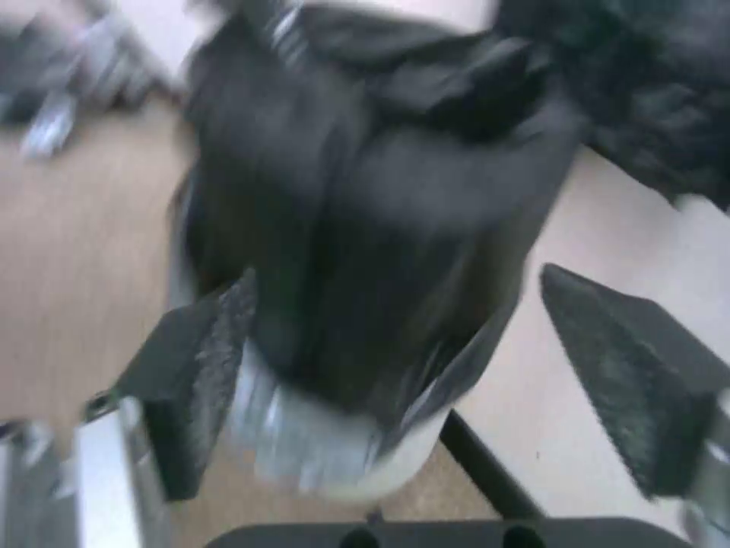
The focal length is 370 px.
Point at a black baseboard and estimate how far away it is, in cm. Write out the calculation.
Location: (483, 466)
Opposite edges: (475, 483), (499, 462)
Size in the image = sqrt((499 - 475)^2 + (483 - 462)^2) = 32 px
True size ≈ 4.8 cm
Depth = focal length * true size / size in the image = 370 * 4.8 / 32 = 55.5 cm
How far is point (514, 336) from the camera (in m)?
0.53
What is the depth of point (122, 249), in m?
0.68
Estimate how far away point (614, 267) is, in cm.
42.9
